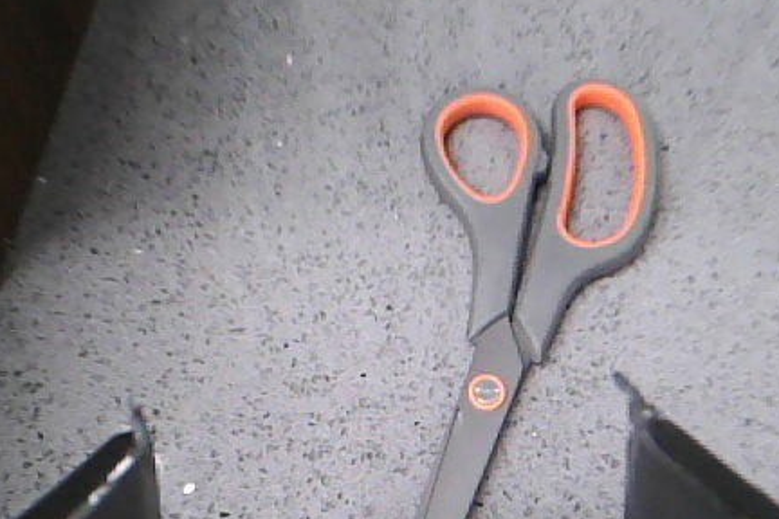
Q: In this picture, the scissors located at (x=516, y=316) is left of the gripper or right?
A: right
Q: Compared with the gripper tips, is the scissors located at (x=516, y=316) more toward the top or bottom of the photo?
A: top
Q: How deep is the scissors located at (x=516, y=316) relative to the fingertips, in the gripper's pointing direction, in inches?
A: 5.5
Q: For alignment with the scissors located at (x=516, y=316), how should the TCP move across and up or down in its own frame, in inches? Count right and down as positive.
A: [1.5, 1.6]
